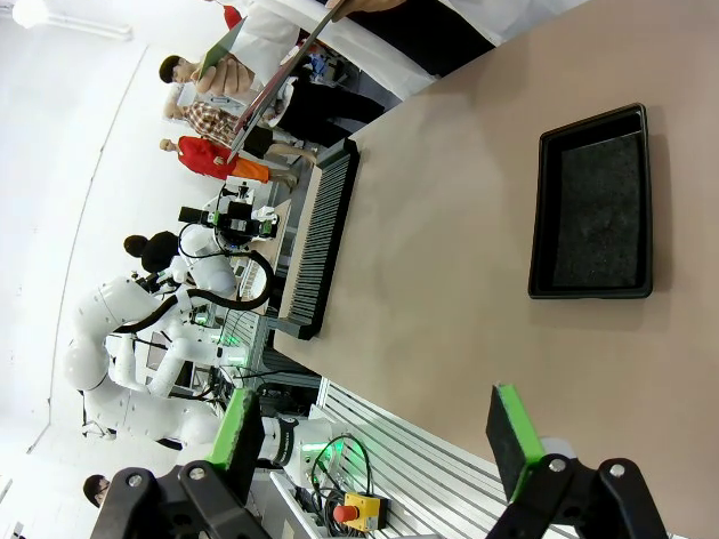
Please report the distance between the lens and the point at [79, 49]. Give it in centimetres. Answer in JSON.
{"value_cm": 380.6}
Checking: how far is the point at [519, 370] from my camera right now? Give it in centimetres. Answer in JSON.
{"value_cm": 41.5}
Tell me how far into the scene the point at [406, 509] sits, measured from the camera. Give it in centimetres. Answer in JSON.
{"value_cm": 71.6}
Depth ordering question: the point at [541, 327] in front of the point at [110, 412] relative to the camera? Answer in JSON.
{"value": true}
